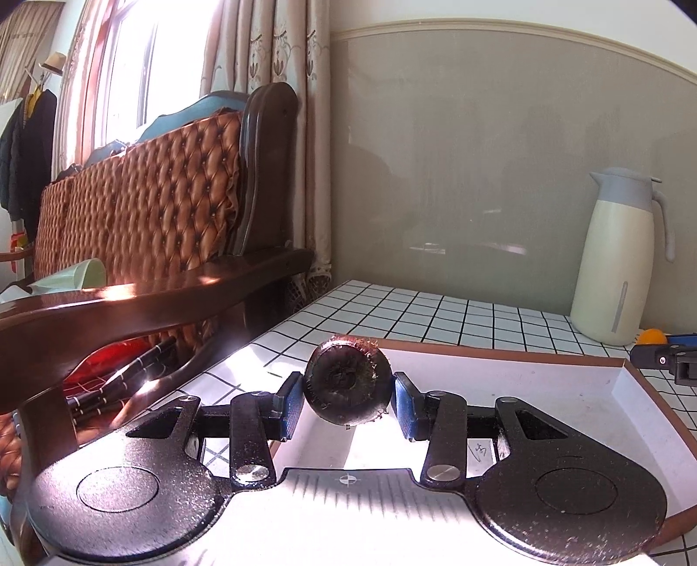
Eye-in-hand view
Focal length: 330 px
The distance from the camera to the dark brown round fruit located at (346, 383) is 0.138 metres.
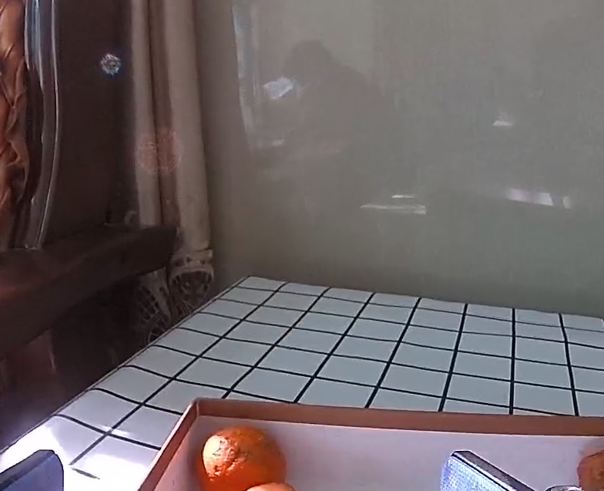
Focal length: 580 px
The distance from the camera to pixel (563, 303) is 0.550 metres.
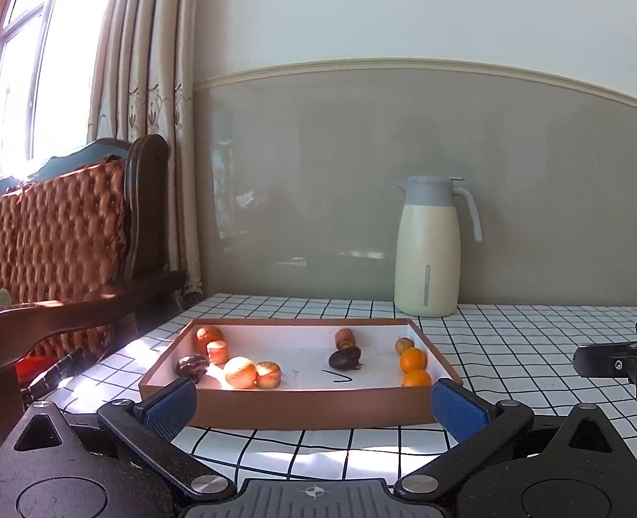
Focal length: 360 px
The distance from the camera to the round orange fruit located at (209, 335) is 0.491 metres.
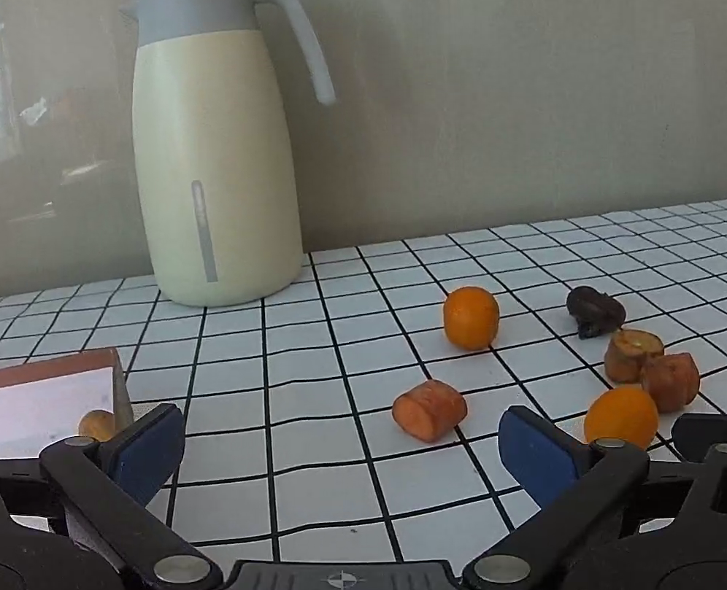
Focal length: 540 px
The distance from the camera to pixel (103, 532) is 0.066 metres.
